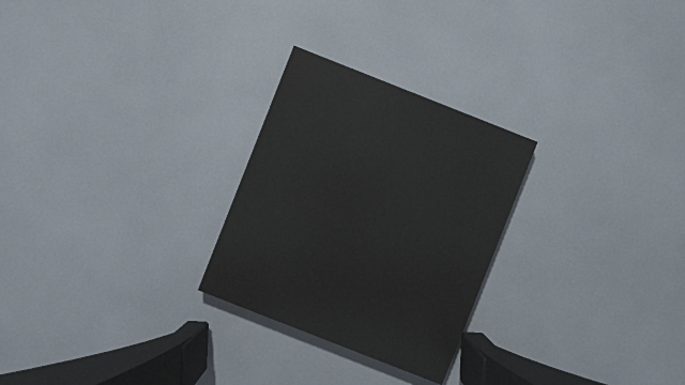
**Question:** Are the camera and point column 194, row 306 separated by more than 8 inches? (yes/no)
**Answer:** no

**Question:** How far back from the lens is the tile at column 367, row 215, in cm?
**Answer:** about 13.9 centimeters

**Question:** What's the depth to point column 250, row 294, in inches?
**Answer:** about 5.4 inches

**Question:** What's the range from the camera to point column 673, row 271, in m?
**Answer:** about 0.144 meters

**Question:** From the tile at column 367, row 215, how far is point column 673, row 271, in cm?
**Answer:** about 12.4 centimeters

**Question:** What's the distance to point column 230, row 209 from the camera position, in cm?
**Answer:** about 13.8 centimeters

